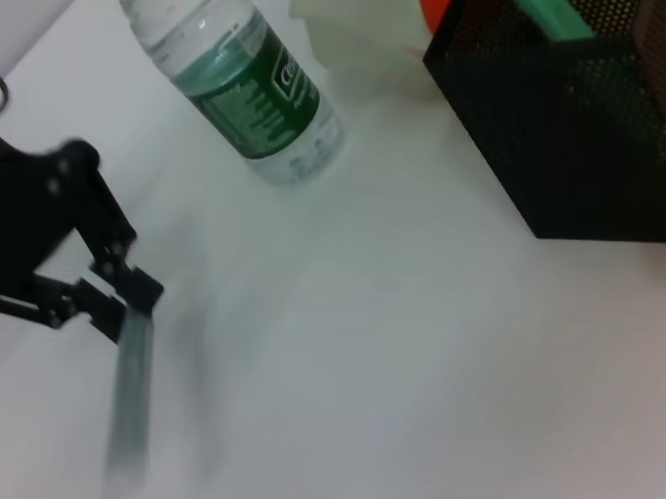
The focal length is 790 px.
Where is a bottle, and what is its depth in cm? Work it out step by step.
Location: (251, 68)
Opposite edges: (162, 72), (251, 1)
Apparent size = sqrt((251 - 162)**2 + (72 - 1)**2) = 114 px
Actual size ~ 5.8 cm
Distance from the camera = focal length * actual size / apparent size = 790 * 5.8 / 114 = 40.2 cm
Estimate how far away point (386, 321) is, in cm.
36.2
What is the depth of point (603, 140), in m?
0.27
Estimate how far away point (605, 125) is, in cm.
26.2
